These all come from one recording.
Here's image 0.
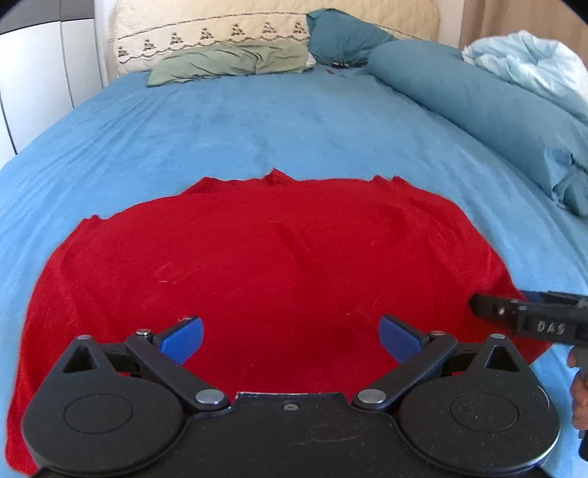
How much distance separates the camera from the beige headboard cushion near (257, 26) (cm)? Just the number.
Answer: 94.4
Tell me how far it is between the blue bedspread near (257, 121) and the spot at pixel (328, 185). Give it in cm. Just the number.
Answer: 24.5
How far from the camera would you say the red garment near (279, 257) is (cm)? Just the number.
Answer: 20.7
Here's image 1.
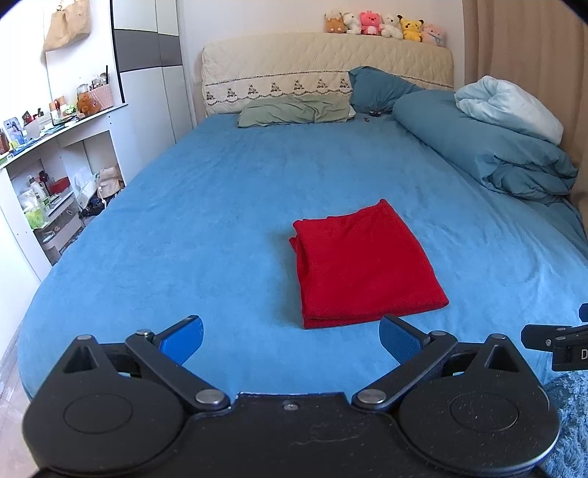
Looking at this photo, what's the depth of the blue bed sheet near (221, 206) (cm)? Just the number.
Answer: 63.0
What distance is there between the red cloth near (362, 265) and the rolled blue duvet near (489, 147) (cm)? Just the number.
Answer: 60.6
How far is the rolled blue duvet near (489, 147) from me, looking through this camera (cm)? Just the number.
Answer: 60.1
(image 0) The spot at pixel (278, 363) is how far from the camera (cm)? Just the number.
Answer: 15.2
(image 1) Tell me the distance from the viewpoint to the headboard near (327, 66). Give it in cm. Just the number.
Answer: 143.8
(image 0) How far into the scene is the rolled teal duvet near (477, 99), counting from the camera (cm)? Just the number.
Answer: 40.9
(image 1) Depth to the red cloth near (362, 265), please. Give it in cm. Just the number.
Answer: 42.7
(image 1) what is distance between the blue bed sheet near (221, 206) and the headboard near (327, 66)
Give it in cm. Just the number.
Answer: 142.8
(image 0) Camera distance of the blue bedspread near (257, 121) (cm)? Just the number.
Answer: 43.5
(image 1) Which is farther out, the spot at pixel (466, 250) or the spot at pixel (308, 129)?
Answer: spot at pixel (308, 129)
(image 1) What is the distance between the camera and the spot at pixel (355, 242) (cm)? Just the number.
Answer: 46.8
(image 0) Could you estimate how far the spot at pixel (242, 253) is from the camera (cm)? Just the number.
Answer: 20.9
